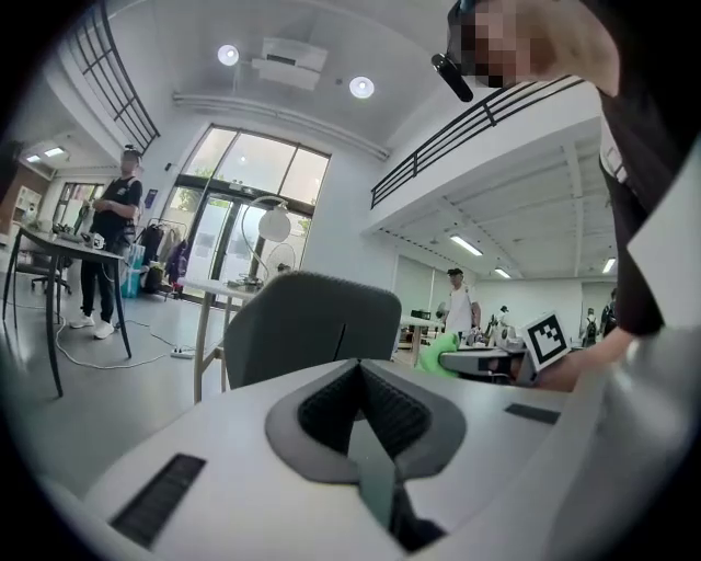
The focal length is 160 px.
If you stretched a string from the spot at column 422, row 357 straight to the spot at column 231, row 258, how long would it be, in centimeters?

I get 394.9 cm.

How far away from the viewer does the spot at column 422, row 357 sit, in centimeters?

It's about 25.3 cm away.

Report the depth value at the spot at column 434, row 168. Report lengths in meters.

Maybe 2.024 m.

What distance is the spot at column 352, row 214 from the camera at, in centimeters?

Somewhere near 394.6 cm.

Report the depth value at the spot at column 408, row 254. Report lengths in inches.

181.2 in from the camera.

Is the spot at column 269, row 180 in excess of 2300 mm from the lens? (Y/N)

Y.

